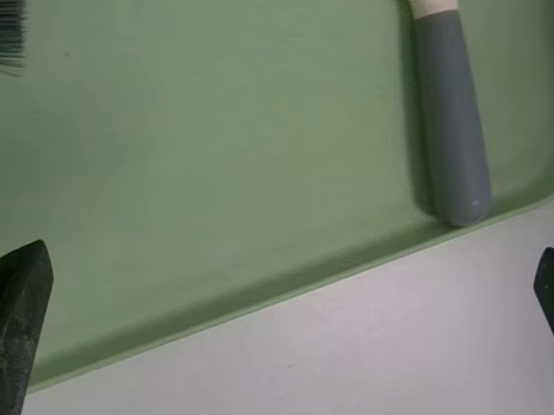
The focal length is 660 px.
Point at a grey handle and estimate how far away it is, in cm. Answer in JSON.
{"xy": [451, 115], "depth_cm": 26.2}
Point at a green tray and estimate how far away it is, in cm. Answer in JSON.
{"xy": [189, 146], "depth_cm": 25.5}
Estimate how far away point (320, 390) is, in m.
0.29
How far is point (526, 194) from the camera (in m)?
0.30
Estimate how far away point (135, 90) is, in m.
0.25
